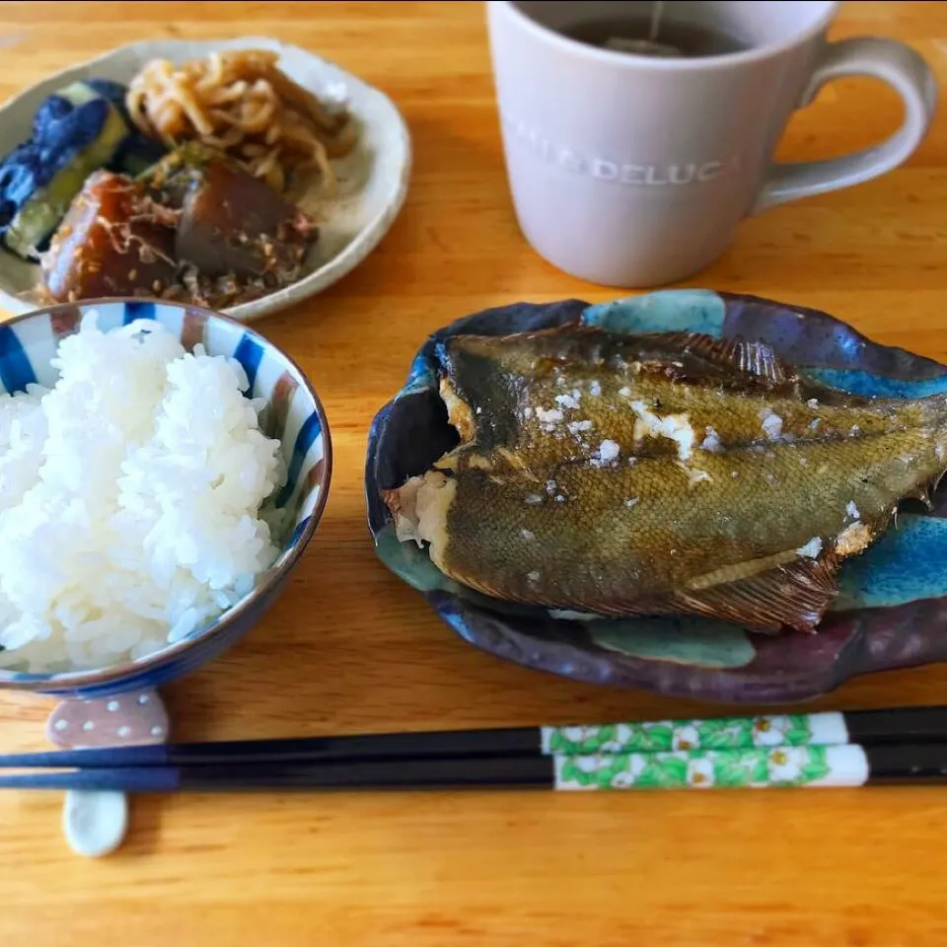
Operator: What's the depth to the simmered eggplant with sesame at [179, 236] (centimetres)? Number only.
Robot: 46.9
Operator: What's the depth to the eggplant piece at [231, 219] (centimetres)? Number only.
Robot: 47.1
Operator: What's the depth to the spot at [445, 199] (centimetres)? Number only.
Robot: 51.9
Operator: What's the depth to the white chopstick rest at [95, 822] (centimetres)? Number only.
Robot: 35.7
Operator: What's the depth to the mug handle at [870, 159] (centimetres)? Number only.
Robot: 45.0
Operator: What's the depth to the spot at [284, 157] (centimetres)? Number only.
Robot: 52.1
